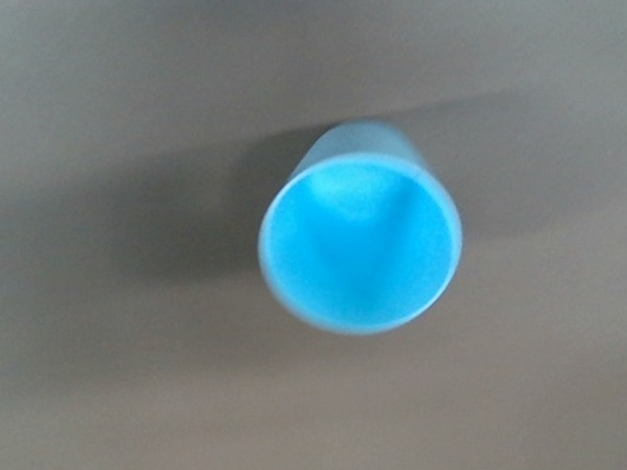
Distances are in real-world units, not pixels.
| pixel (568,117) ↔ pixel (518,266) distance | 3.2 in |
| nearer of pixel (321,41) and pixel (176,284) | pixel (321,41) |
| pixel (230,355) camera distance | 14.0 in |
